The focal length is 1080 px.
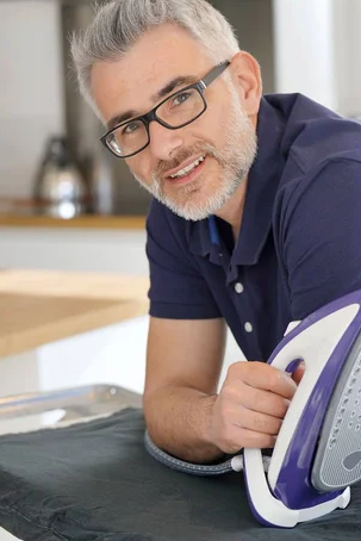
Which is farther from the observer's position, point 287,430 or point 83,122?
point 83,122

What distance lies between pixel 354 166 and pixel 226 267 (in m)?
0.34

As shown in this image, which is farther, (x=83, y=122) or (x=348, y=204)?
(x=83, y=122)

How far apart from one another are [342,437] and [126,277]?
1.51 metres

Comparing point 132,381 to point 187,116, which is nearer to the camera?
point 187,116

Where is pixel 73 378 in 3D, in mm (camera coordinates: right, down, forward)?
(-213, 214, 2152)

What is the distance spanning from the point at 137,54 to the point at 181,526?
634mm

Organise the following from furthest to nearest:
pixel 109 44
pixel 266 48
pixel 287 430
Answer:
pixel 266 48 → pixel 109 44 → pixel 287 430

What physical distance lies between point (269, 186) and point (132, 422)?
375 mm

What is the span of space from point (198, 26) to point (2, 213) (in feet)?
7.89

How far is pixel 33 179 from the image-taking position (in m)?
4.22

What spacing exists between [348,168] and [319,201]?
0.16 ft

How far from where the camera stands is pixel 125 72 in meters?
1.40

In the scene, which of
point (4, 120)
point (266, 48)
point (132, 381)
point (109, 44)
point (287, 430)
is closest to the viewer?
point (287, 430)

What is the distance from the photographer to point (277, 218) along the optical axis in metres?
1.31

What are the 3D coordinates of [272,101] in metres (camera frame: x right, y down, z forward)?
(0.13, -0.24, 1.55)

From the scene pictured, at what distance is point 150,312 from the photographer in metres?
1.63

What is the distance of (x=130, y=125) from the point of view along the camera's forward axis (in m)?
1.43

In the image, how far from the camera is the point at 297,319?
47.1 inches

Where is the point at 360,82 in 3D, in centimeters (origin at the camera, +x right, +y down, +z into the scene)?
(61, -63, 364)

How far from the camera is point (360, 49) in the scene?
3.63 metres

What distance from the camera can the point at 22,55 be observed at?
163 inches

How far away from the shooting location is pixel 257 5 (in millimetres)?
3630
